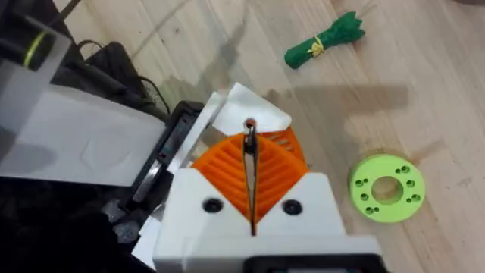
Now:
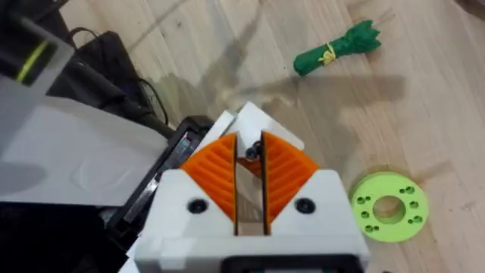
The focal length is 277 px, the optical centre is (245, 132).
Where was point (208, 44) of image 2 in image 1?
[204, 46]
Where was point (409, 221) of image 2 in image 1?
[407, 200]
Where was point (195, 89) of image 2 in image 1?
[195, 87]
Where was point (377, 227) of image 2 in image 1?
[377, 209]
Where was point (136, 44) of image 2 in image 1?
[138, 51]
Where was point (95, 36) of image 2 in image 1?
[100, 47]
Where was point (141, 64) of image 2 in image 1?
[144, 69]
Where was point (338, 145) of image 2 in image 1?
[333, 132]
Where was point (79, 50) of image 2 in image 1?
[87, 61]
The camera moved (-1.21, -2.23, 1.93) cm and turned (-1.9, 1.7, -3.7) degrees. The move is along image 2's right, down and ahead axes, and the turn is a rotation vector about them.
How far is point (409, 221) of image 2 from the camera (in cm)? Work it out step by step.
In image 1: (407, 200)
Lens distortion: small
With the camera's turn undone = (407, 200) rotated by (1.9, -1.7, 3.7) degrees = (391, 199)
Parallax in y = 199 − 221 = -22 px
Pixels from centre = 199 − 132 = 67 px
Depth = (focal length × move down − pixels from centre × move ahead) ÷ parallax = (277 × (-2.23) − 67 × 1.93) ÷ (-22) = (-617.71 − 129.31) ÷ (-22) = -747.02 ÷ (-22) = 34.0 cm
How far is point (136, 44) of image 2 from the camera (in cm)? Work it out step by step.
In image 1: (138, 51)
Lens distortion: small
With the camera's turn undone = (138, 51) rotated by (1.9, -1.7, 3.7) degrees = (133, 33)
Parallax in y = 33 − 44 = -11 px
Pixels from centre = 33 − 132 = -99 px
Depth = (focal length × move down − pixels from centre × move ahead) ÷ parallax = (277 × (-2.23) − (-99) × 1.93) ÷ (-11) = (-617.71 − (-191.07)) ÷ (-11) = -426.64 ÷ (-11) = 38.8 cm
